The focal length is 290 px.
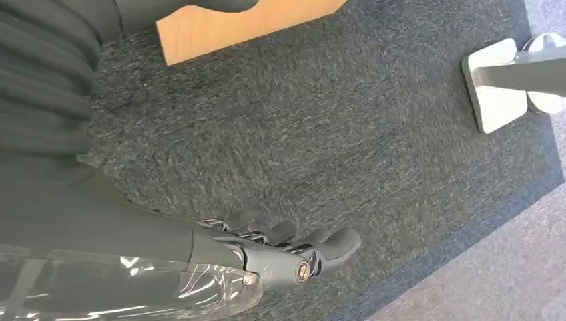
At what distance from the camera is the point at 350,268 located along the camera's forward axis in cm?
93.4

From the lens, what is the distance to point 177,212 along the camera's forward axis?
2.459ft
